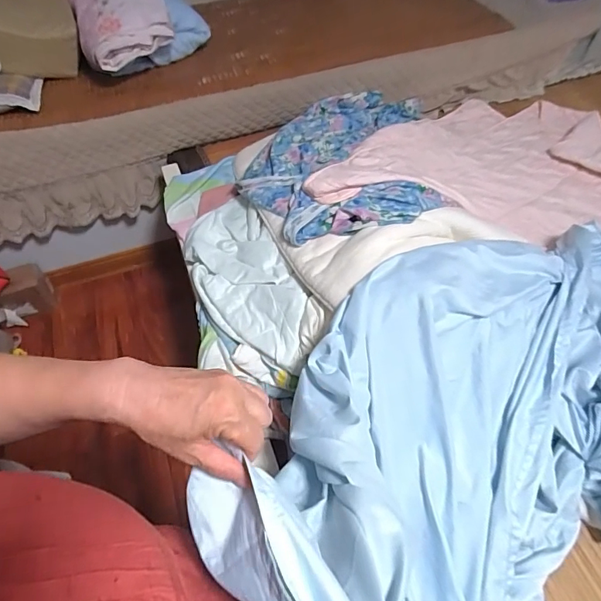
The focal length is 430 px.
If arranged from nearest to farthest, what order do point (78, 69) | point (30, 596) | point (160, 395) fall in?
1. point (30, 596)
2. point (160, 395)
3. point (78, 69)

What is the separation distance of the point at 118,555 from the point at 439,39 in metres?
1.52

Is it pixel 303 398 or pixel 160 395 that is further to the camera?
pixel 303 398

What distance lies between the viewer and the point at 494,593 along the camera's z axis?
0.71 metres

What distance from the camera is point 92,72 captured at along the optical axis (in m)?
1.10

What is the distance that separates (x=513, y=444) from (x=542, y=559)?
169 mm

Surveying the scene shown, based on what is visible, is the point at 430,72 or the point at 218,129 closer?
the point at 218,129

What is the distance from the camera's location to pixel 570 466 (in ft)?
2.65

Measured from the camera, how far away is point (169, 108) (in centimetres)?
107.7

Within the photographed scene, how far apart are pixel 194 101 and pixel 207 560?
3.526ft

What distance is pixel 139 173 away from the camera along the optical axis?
121.2cm

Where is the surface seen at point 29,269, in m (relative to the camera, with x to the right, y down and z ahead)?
(-0.917, -0.112, 1.368)

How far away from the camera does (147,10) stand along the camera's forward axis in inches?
40.04

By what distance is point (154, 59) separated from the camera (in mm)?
1097

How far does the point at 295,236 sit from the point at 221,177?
0.39m

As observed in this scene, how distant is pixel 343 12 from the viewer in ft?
4.03

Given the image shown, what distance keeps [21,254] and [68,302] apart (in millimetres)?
272

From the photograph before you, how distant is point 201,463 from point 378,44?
1320 millimetres

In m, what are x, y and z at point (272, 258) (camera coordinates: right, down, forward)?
(-0.067, -0.099, 0.923)

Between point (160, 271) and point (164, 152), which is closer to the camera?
point (164, 152)

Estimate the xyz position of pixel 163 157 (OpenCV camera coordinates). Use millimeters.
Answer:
(-413, -430, 1202)

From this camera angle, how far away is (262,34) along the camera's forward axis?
119.0cm

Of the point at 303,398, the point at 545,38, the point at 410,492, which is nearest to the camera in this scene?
the point at 303,398
